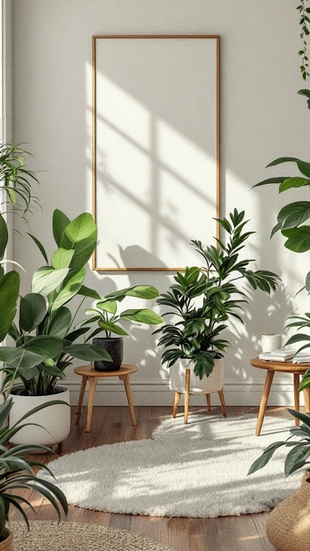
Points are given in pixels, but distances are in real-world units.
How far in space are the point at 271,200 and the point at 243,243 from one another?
34 cm

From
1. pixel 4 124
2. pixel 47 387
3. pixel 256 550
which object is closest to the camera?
pixel 256 550

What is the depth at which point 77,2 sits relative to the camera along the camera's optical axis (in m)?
4.65

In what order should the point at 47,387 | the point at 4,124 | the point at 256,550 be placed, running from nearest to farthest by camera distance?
the point at 256,550
the point at 47,387
the point at 4,124

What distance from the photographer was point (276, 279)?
4720 millimetres

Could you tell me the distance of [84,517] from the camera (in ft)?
9.14

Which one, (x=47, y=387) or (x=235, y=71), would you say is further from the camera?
(x=235, y=71)

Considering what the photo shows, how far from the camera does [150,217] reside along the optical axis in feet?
15.4

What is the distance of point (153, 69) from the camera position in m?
4.65

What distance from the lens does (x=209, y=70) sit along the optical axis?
464cm

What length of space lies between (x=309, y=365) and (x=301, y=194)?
135 cm

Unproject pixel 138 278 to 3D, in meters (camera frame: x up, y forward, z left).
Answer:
(-0.02, 4.74, 0.11)

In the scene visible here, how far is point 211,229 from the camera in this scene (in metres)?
4.71

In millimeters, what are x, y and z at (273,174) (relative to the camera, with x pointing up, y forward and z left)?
(684, 4682, -810)

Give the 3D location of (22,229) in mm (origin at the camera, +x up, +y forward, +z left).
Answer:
(316, 4716, 907)

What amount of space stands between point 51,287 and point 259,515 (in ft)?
4.55

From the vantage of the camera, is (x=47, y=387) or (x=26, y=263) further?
(x=26, y=263)

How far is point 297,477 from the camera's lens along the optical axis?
10.7 ft

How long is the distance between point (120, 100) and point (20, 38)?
796mm

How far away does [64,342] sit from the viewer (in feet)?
11.4

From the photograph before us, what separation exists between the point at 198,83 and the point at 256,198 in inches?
34.5

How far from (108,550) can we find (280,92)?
10.7 ft

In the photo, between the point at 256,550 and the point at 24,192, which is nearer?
the point at 256,550
